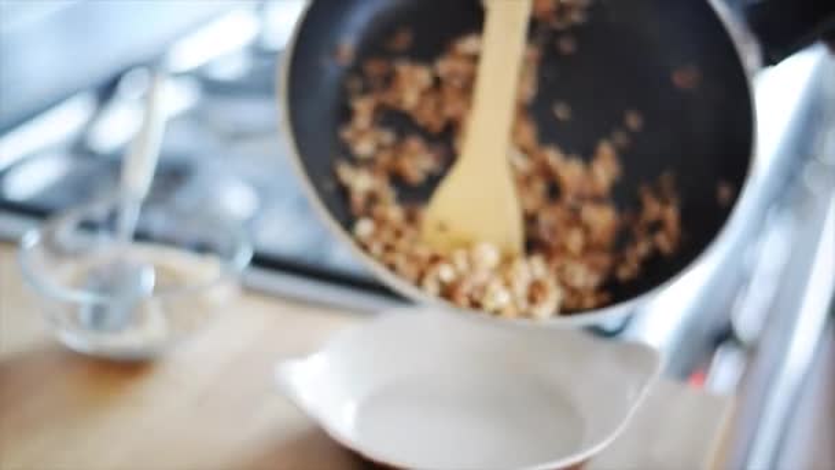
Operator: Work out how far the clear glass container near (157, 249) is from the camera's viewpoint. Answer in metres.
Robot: 1.006 m
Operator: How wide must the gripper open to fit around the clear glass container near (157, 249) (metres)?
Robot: 0.135 m
